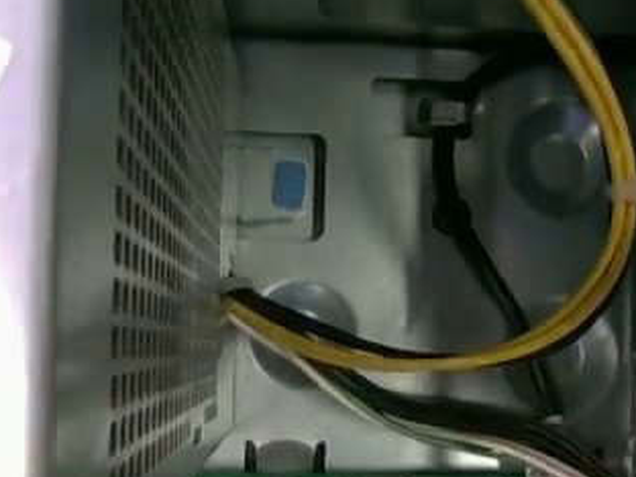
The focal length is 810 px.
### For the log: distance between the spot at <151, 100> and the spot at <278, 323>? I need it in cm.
9.4

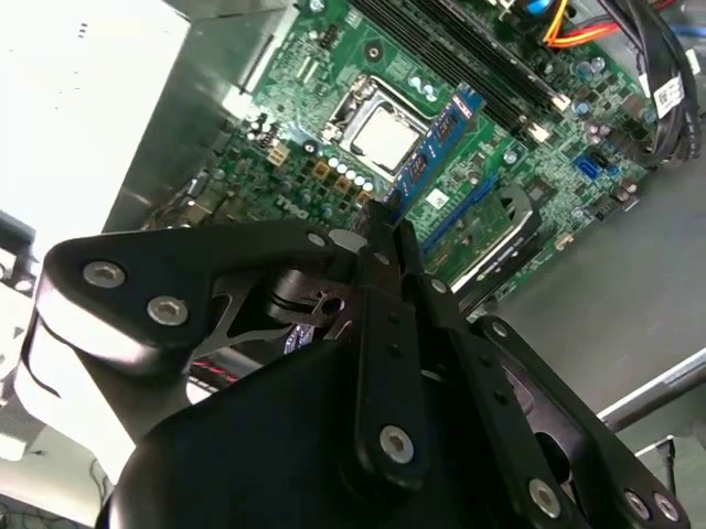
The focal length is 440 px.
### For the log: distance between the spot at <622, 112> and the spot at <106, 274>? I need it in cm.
30.9

